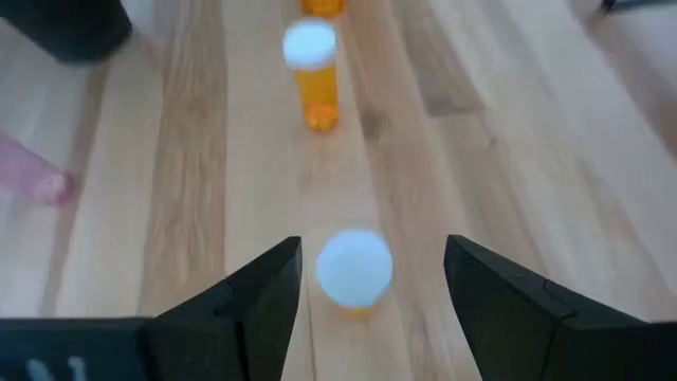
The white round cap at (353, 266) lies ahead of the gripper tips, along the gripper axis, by 0.3 inches.
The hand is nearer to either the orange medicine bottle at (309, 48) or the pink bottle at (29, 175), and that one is the orange medicine bottle.
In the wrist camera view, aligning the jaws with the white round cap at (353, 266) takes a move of 0.3 inches to the left and 0.4 inches down.
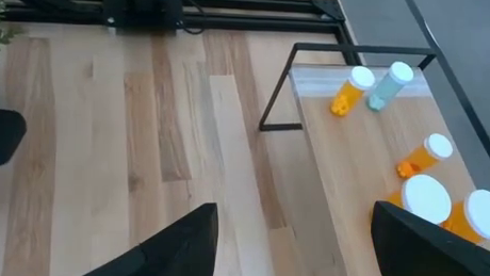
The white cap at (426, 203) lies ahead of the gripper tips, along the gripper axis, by 6.7 inches.
